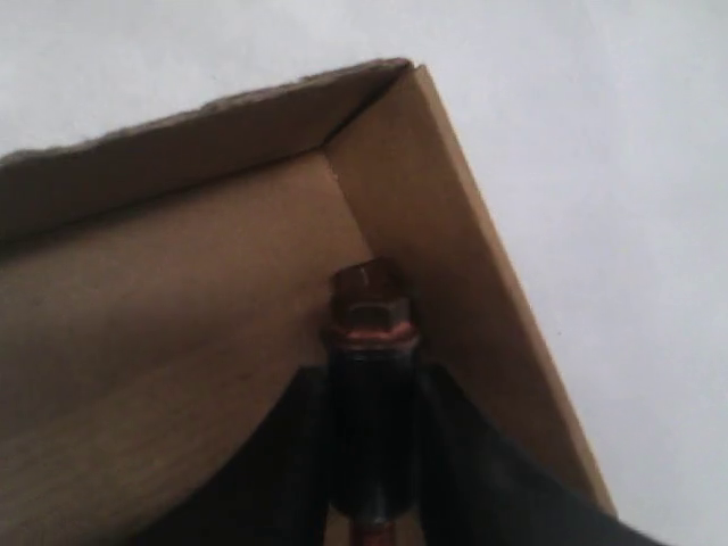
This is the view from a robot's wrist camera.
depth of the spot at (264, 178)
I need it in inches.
about 6.3 in
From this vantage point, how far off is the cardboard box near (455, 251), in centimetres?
about 13.6 cm
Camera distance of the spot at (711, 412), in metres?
about 0.230 m
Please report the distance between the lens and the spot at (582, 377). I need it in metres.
about 0.204 m
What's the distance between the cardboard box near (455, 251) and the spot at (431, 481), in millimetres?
about 58 mm
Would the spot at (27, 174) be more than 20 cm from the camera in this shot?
no
